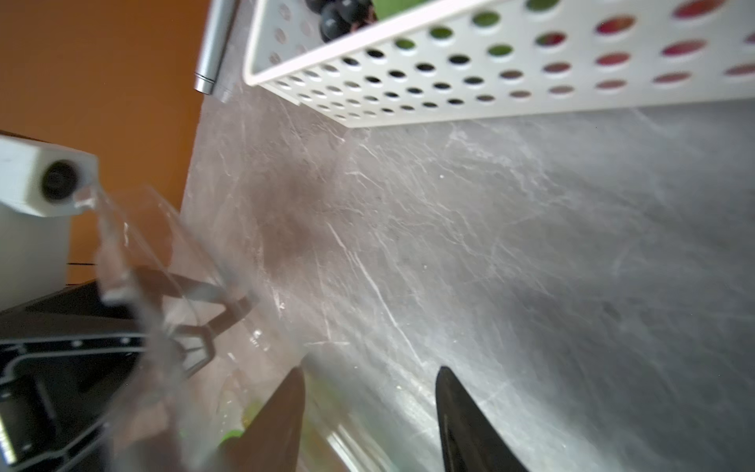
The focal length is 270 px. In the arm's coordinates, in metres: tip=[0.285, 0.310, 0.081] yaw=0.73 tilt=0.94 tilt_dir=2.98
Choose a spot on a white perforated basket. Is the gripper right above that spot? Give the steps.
White perforated basket: at (499, 58)
Going straight down, the gripper lands at: (452, 351)
Error right in the picture ≈ 0.048 m
Error up in the picture ≈ 0.110 m
Picture right, in the arm's axes = (cos(yaw), sin(yaw)) = (cos(0.73), sin(0.73)) = (0.745, 0.667)
Picture up, in the arm's axes = (-sin(yaw), cos(yaw)) = (-0.667, 0.745)
Move = error right × picture right + error up × picture up = 0.048 × (0.745, 0.667) + 0.110 × (-0.667, 0.745) = (-0.038, 0.114) m
Target = tip + move = (0.285, 0.310) + (-0.038, 0.114) = (0.247, 0.424) m
Length of the move = √((-0.038)² + 0.114²) = 0.120 m
Lined up (within 0.02 m)? 0.120 ≥ 0.02, so no
